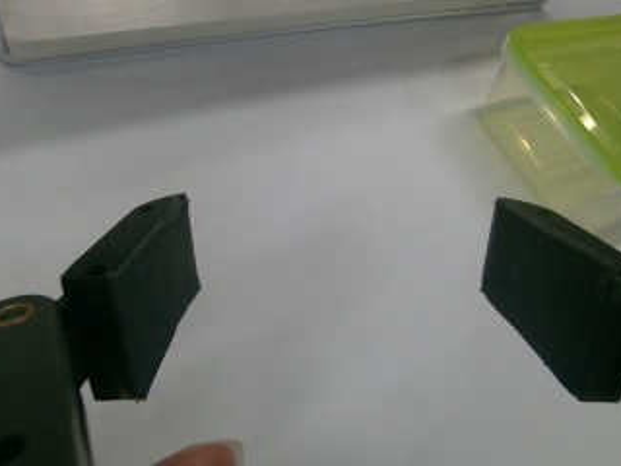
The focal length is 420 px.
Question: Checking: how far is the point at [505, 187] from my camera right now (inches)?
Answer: The estimated depth of the point at [505, 187] from the camera is 9.5 in.

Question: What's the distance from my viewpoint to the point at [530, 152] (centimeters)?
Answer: The point at [530, 152] sits 26.2 cm from the camera.

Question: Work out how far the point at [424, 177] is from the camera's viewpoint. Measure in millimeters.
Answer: Relative to the camera, the point at [424, 177] sits at a depth of 227 mm.

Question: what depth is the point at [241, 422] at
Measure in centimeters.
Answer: The camera sees the point at [241, 422] at a depth of 14.6 cm.

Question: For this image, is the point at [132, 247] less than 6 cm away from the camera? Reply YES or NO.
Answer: NO.

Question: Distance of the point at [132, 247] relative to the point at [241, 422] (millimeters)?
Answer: The actual distance between the point at [241, 422] and the point at [132, 247] is close to 93 mm.

